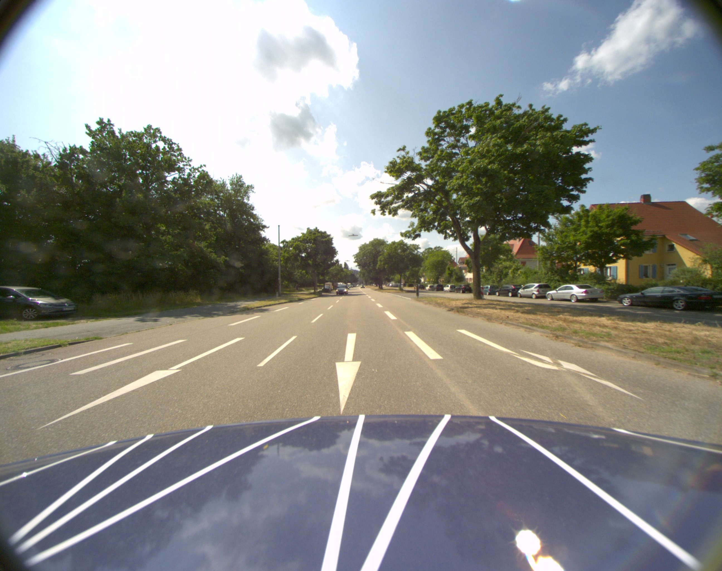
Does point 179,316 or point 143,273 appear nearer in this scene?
point 179,316

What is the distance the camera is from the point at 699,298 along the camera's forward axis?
13.3m

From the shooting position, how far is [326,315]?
1413 centimetres

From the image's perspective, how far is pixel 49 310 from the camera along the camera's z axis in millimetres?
12302

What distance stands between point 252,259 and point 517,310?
1322 inches

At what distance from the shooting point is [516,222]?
510 inches

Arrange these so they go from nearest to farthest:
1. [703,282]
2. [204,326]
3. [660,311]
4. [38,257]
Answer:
[204,326]
[660,311]
[703,282]
[38,257]

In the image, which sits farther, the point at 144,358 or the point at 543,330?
the point at 543,330

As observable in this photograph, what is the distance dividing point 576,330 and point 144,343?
1342 cm

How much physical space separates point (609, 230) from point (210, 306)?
32.6 meters

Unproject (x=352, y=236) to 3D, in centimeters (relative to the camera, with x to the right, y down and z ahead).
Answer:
(-136, -692, 3358)

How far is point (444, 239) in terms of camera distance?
21.4m

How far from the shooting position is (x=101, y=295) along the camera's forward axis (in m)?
18.2

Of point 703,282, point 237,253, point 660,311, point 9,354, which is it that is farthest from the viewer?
point 237,253

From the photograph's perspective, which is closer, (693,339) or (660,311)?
(693,339)

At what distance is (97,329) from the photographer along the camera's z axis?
10.7 meters

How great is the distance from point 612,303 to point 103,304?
114 ft

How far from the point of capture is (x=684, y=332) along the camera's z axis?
6.73m

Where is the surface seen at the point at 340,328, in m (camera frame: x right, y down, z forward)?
(-0.84, 1.52, 9.77)

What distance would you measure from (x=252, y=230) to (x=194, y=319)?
25524 millimetres

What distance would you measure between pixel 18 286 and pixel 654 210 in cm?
5792

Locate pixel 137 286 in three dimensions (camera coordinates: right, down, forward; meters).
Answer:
(-17.75, -0.18, 20.01)

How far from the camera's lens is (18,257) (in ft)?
54.1
